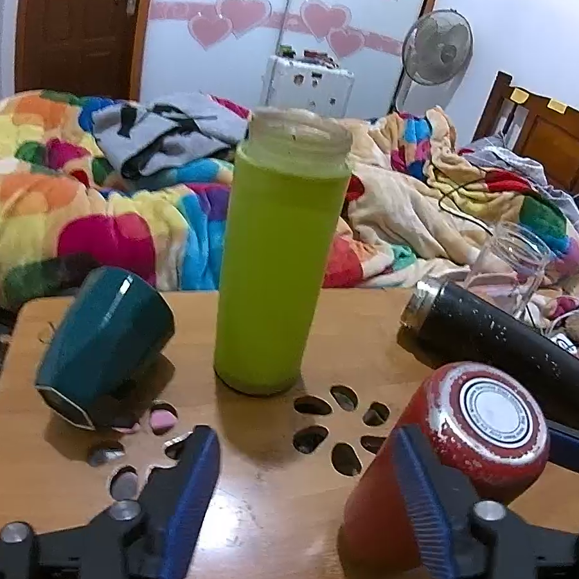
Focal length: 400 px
If the arm slides the dark teal mug @ column 117, row 323 to the right in the image, does that move it toward or away from the lime green bottle @ column 292, row 172?
1) away from
2) toward
Answer:
2
Using only one horizontal arrow key, which one, left or right, walks a crosshair from the lime green bottle @ column 292, row 172 onto the dark teal mug @ column 117, row 323?
1) left
2) right
Answer:
1
With y growing downward, would a filter keeping objects whose y is smaller than the y of the lime green bottle @ column 292, row 172 keep the dark teal mug @ column 117, row 323?
1) yes
2) no
Answer:
2
